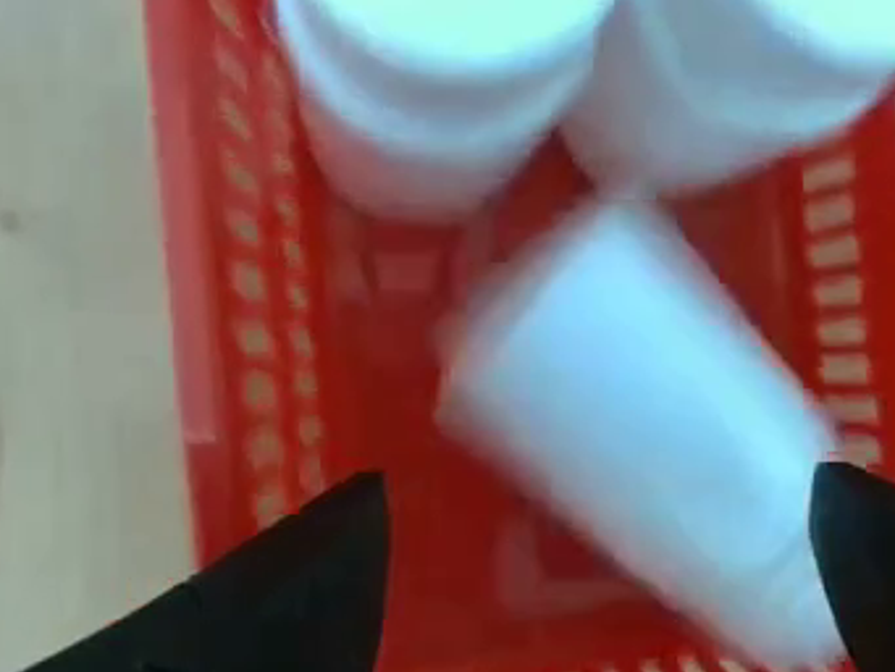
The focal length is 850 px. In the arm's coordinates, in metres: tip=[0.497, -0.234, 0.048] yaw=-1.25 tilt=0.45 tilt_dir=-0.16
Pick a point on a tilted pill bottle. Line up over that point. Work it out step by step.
Tilted pill bottle: pixel (654, 455)
Where the gripper would land: (571, 483)
Gap right in the picture ≈ 0.010 m
Gap up in the picture ≈ 0.004 m
Picture right, in the arm's axes = (cos(yaw), sin(yaw)) = (cos(-1.25), sin(-1.25)) = (0.315, -0.949)
Picture up, in the arm's axes = (-sin(yaw), cos(yaw)) = (0.949, 0.315)
Move = gap right × picture right + gap up × picture up = 0.010 × (0.315, -0.949) + 0.004 × (0.949, 0.315) = (0.007, -0.008) m
Goal = tip + move = (0.497, -0.234) + (0.007, -0.008) = (0.504, -0.242) m
Length of the move = √(0.007² + (-0.008)²) = 0.011 m
Lined up before moving (within 0.02 m)? 0.011 < 0.02, so yes
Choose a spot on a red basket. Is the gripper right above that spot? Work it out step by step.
Red basket: pixel (237, 389)
Where the gripper would land: (571, 483)
Gap right in the picture ≈ -0.044 m
Gap up in the picture ≈ 0.014 m
Picture right, in the arm's axes = (cos(yaw), sin(yaw)) = (cos(-1.25), sin(-1.25)) = (0.315, -0.949)
Picture up, in the arm's axes = (-sin(yaw), cos(yaw)) = (0.949, 0.315)
Move = gap right × picture right + gap up × picture up = -0.044 × (0.315, -0.949) + 0.014 × (0.949, 0.315) = (-0.001, 0.046) m
Goal = tip + move = (0.497, -0.234) + (-0.001, 0.046) = (0.496, -0.188) m
Length of the move = √((-0.001)² + 0.046²) = 0.046 m
Lined up (within 0.02 m)? 0.046 ≥ 0.02, so no
